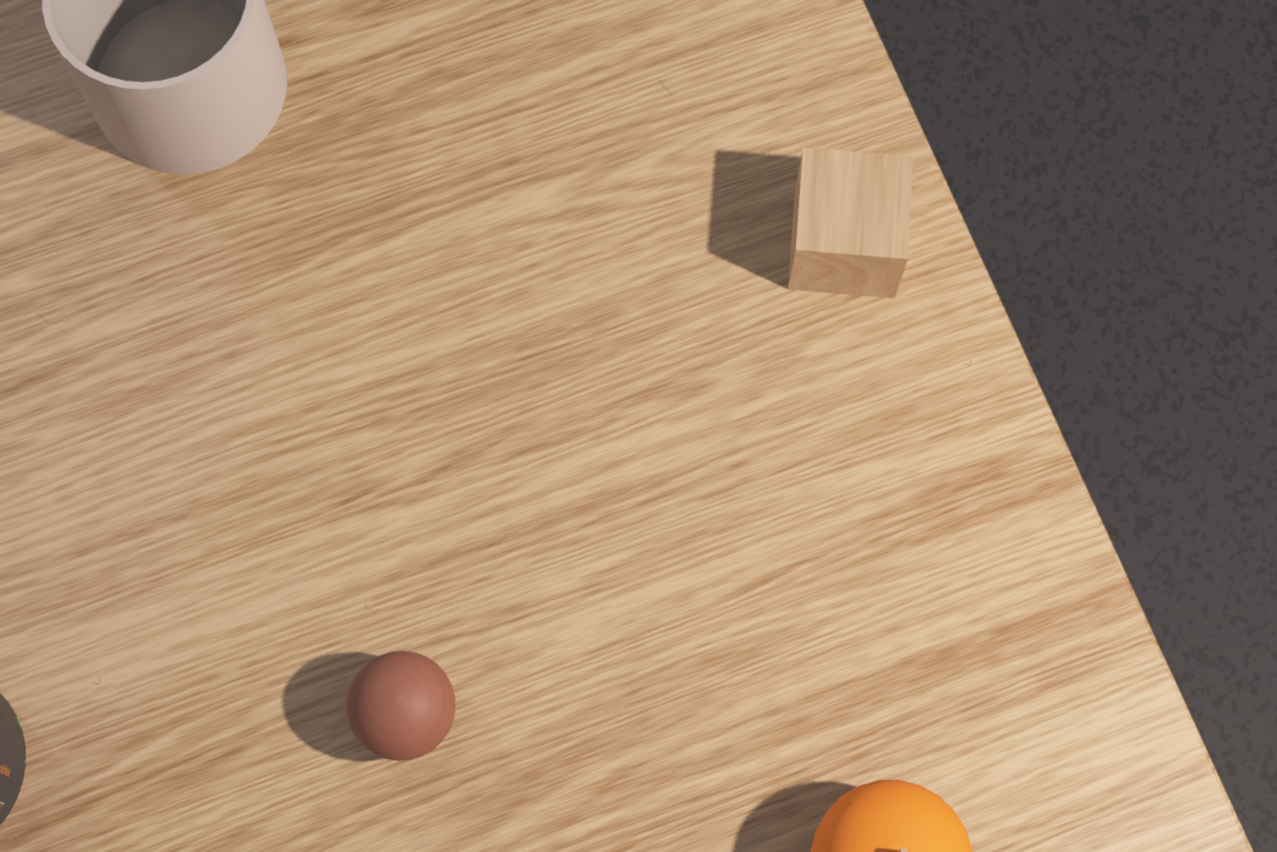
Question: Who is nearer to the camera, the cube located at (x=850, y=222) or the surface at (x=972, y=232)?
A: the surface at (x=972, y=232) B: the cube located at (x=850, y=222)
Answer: B

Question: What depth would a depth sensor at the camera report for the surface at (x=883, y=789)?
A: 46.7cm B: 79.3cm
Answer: B

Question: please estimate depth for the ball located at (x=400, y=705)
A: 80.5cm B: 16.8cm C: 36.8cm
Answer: A

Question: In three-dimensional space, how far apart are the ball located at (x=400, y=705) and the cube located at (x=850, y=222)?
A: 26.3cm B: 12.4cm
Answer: A

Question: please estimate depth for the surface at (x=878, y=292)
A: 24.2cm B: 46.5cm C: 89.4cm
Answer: C

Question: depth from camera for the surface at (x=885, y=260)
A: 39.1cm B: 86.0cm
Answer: B

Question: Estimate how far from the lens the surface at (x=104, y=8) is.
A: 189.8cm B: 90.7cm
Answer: B

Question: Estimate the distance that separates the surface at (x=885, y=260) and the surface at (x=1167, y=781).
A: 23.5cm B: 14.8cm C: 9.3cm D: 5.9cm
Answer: A

